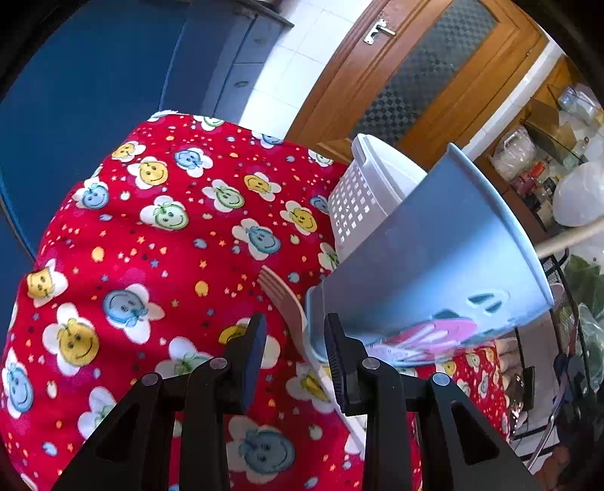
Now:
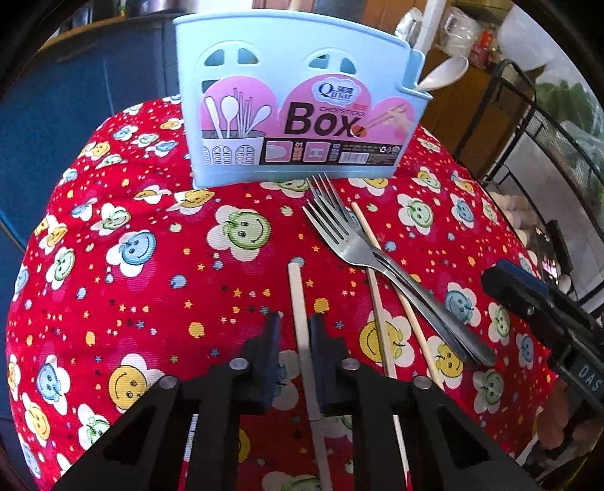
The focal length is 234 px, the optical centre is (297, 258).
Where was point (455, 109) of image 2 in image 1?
hidden
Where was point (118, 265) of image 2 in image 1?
[242, 471]
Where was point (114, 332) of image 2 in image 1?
moved
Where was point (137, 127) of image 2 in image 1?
[212, 162]
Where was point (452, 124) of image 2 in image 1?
hidden
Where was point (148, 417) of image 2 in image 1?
on the gripper
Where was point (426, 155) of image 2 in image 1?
hidden
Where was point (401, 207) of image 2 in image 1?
hidden
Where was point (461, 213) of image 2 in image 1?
[482, 386]
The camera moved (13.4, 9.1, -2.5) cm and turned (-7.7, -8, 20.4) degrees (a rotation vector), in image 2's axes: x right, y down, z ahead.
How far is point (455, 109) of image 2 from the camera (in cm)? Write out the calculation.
In image 1: hidden, so can't triangulate
Depth ≈ 62.8 cm
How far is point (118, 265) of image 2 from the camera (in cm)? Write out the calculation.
In image 1: (242, 471)
Lens distortion: too large to triangulate
Depth ≈ 11.6 cm
